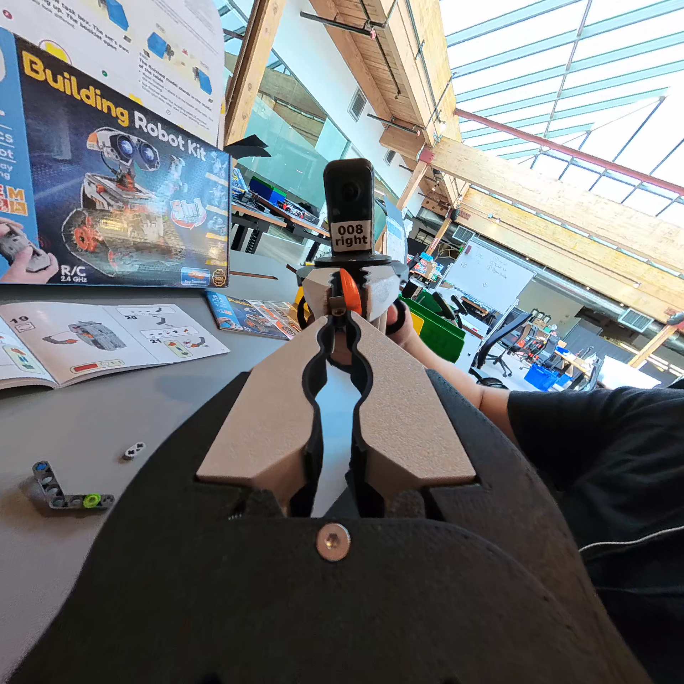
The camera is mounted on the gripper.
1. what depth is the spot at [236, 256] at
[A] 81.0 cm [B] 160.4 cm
[A] 81.0 cm
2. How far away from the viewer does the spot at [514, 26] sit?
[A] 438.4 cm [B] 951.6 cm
[A] 438.4 cm
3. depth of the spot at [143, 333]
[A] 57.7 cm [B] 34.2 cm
[B] 34.2 cm
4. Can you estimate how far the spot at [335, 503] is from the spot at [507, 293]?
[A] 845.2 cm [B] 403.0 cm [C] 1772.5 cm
[B] 403.0 cm
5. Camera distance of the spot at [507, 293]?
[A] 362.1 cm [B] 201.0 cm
[A] 362.1 cm
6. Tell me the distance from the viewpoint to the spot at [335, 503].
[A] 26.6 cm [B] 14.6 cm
[A] 26.6 cm
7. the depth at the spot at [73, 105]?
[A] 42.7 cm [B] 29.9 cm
[B] 29.9 cm
